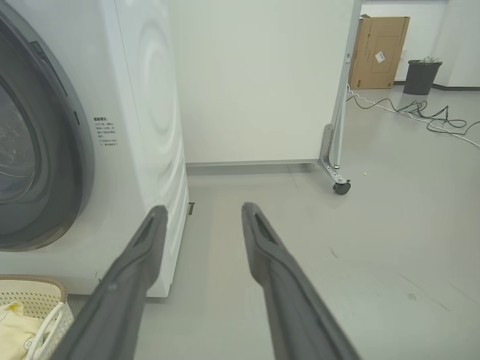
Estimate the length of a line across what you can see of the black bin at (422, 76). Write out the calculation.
Real size ≈ 24.4 cm
Opposite edges: (407, 74), (434, 79)
Size in the image = √((434 − 407)² + (79 − 74)²) = 27 px
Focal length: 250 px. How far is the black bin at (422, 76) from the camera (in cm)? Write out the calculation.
Distance = focal length × real size / size in the image = 250 × 24.4 / 27 = 225.9 cm
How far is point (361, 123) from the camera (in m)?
1.686
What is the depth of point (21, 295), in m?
0.556
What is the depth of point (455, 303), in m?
0.565
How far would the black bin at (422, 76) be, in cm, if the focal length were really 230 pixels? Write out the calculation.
Distance = focal length × real size / size in the image = 230 × 24.4 / 27 = 207.9 cm
